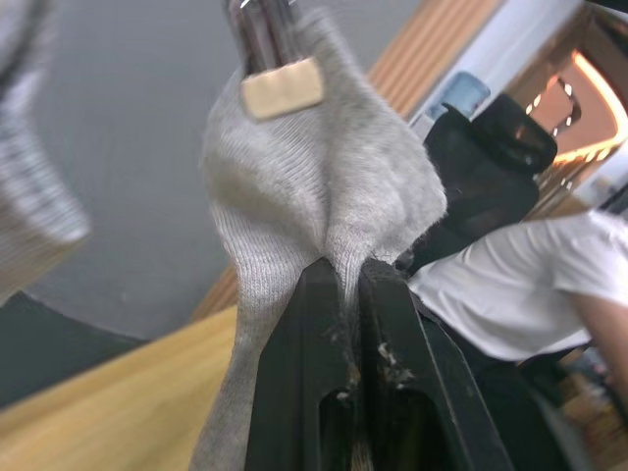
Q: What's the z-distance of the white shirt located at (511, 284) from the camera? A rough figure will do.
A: Roughly 88cm from the viewpoint.
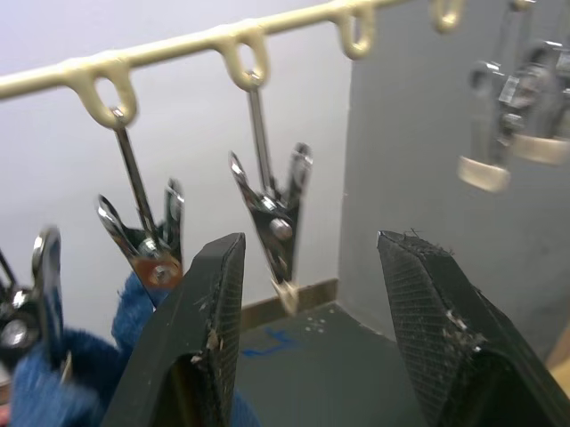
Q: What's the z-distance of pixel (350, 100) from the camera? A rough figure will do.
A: Roughly 89cm from the viewpoint.
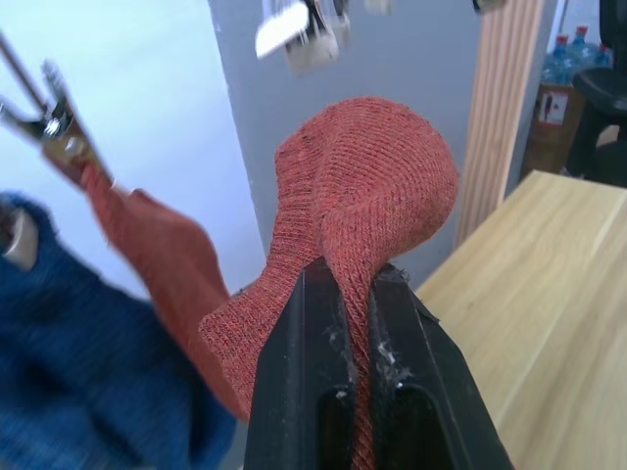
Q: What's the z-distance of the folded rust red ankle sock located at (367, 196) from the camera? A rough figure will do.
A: Roughly 9cm from the viewpoint.
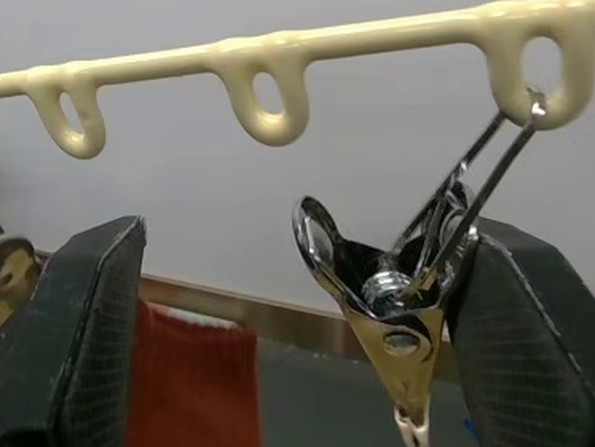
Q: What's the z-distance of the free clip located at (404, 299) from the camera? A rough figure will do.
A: Roughly 10cm from the viewpoint.
